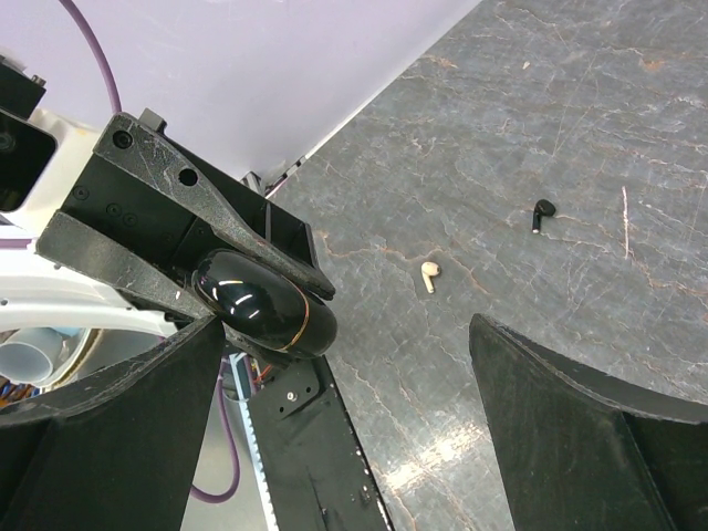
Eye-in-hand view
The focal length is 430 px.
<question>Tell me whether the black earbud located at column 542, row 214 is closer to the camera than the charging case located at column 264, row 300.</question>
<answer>no</answer>
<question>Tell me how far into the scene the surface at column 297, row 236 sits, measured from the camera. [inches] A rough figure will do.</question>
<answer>9 inches</answer>
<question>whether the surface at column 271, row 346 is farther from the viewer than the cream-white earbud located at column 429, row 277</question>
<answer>no</answer>
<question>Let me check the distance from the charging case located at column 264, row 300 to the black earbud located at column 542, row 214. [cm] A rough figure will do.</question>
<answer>35 centimeters</answer>
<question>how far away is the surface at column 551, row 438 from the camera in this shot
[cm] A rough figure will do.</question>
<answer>9 centimeters</answer>
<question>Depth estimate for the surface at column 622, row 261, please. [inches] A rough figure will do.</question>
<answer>14 inches</answer>
